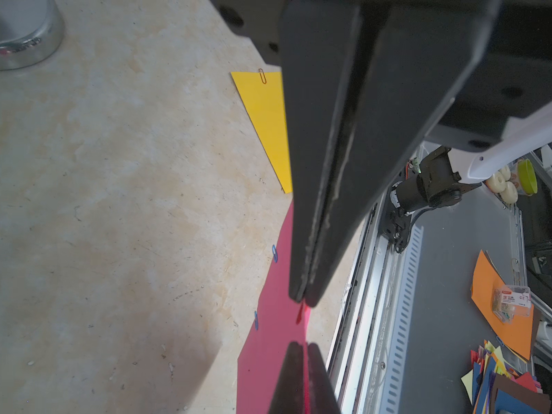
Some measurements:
> Which has the larger depth value, the surface at [480, 272] or the surface at [222, 283]?
the surface at [480, 272]
> depth of the surface at [504, 322] relative to the surface at [194, 375], how much more
9.4 inches
> The surface at [349, 325] is how far from the camera?
13.6 inches
> How far into the scene is the surface at [112, 347], counting from the camera?
9.4 inches
> Along the viewing direction, how far away is the surface at [58, 164]?
10.7 inches
